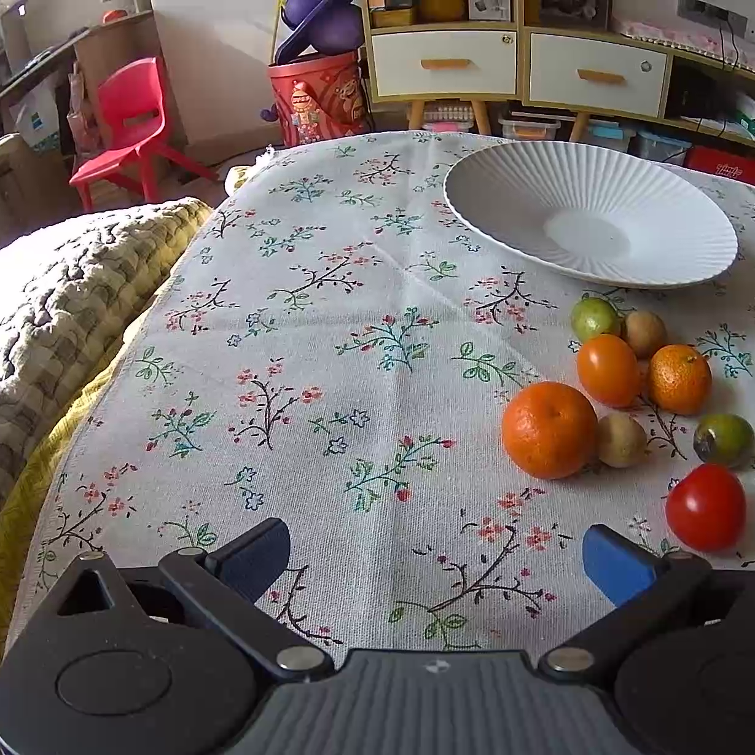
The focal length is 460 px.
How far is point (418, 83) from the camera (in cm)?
93.1
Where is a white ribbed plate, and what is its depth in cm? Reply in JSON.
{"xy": [598, 214], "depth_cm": 31.8}
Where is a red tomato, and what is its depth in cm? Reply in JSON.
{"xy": [708, 505], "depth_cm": 15.5}
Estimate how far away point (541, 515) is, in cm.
18.5
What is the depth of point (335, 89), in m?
0.960
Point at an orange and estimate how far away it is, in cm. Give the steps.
Pixel: (547, 422)
Edge pixels: (549, 382), (549, 478)
Size in the image = 478 − 382 = 96 px
Actual size ≈ 3.9 cm
Depth = focal length × actual size / size in the image = 460 × 3.9 / 96 = 18.7 cm
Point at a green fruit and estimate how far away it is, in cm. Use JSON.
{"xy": [725, 436], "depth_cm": 18.1}
